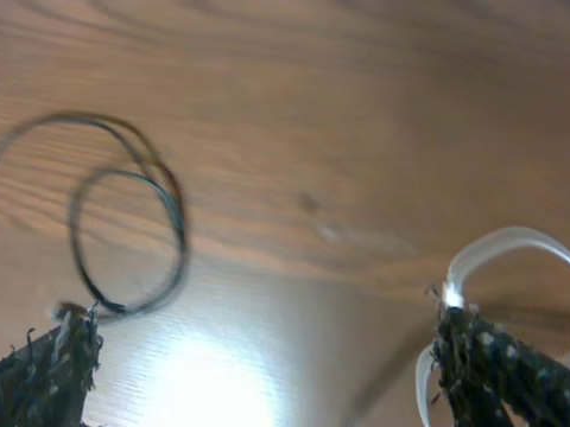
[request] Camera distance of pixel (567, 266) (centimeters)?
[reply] 33 centimeters
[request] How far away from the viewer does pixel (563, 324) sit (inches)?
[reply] 13 inches
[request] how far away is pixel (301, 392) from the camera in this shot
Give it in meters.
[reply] 0.34 meters
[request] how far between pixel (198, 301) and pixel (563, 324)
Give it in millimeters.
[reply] 304 millimeters
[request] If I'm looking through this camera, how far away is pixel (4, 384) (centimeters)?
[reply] 6 centimeters
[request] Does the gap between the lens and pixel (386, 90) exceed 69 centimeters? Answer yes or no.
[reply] No
